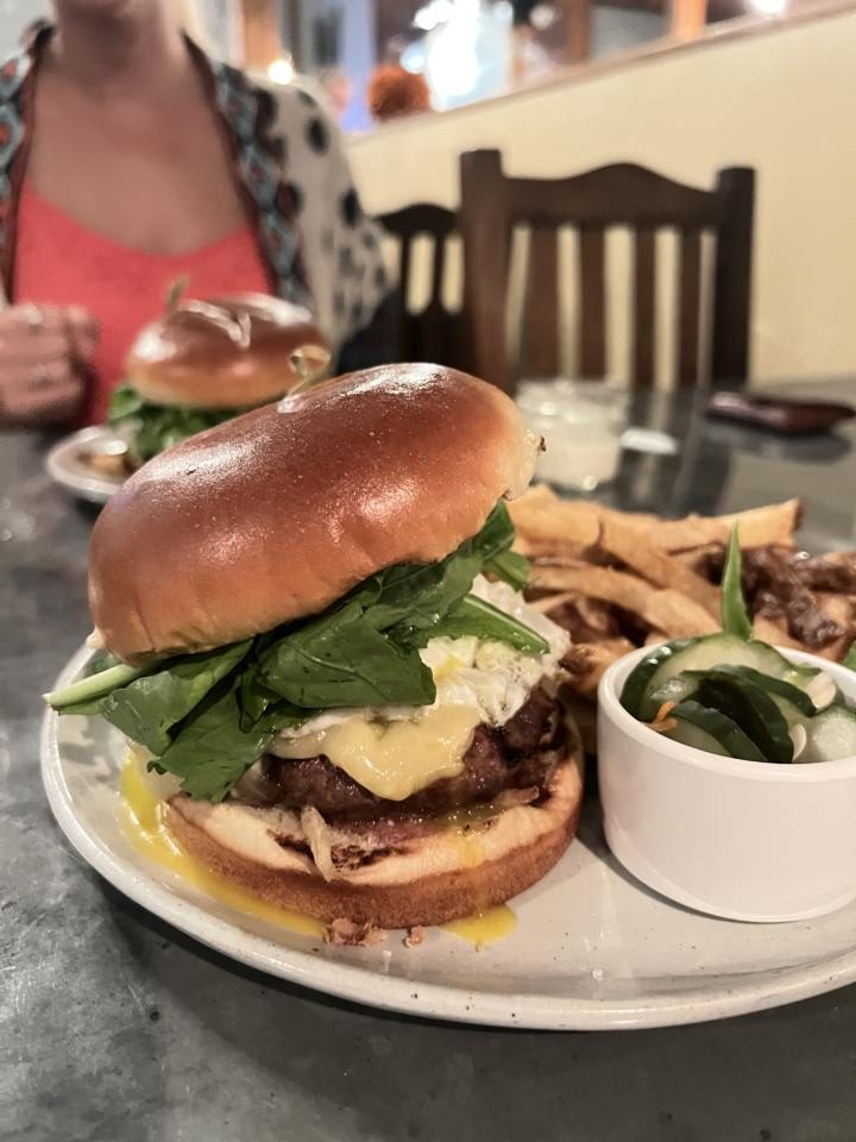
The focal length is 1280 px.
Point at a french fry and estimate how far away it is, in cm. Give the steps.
Position in the image: (721, 528)
Opposite edges: (649, 537), (798, 520)
Span in pixels = √((798 - 649)² + (537 - 520)²) = 150 px
Real span ≈ 4.9 cm
Depth = focal length · real span / span in pixels = 1280 · 4.9 / 150 = 41.8 cm
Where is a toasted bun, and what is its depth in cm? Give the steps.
Position in the image: (300, 504)
Opposite edges: (89, 597), (517, 412)
Span in pixels = √((517 - 89)² + (597 - 412)²) = 466 px
Real span ≈ 11.3 cm
Depth = focal length · real span / span in pixels = 1280 · 11.3 / 466 = 31.0 cm
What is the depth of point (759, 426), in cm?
75.3
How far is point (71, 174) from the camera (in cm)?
93.7
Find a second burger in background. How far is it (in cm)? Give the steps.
Position in the image: (213, 368)
Opposite edges: (108, 418), (313, 318)
Span in pixels = √((313 - 108)² + (418 - 318)²) = 228 px
Real span ≈ 11.7 cm
Depth = focal length · real span / span in pixels = 1280 · 11.7 / 228 = 65.7 cm
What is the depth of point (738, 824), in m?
0.30
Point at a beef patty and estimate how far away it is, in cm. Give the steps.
Position in the image: (473, 784)
Opposite edges: (271, 801), (561, 744)
Span in pixels = √((561 - 271)² + (801 - 744)²) = 296 px
Real span ≈ 7.5 cm
Depth = focal length · real span / span in pixels = 1280 · 7.5 / 296 = 32.4 cm
